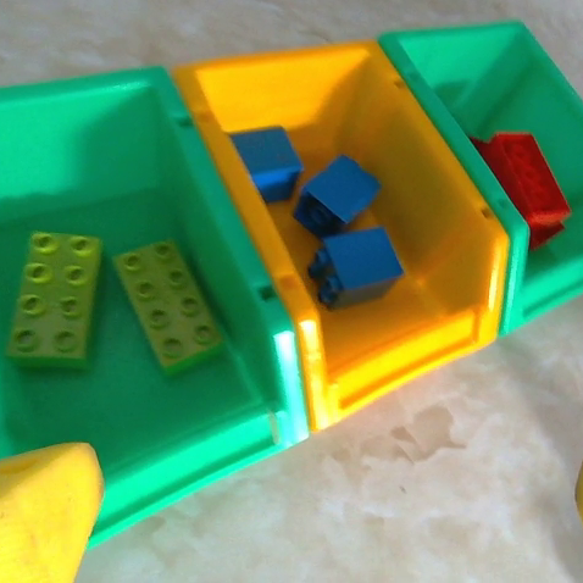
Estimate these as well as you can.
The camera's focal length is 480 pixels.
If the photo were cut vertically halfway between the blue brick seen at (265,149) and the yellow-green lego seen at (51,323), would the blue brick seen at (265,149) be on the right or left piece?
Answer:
right
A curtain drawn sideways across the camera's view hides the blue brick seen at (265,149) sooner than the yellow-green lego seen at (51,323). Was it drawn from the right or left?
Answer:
right
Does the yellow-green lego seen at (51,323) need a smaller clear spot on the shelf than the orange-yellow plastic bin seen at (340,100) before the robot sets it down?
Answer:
yes
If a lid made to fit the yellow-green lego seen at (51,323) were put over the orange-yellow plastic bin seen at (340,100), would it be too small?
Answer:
yes
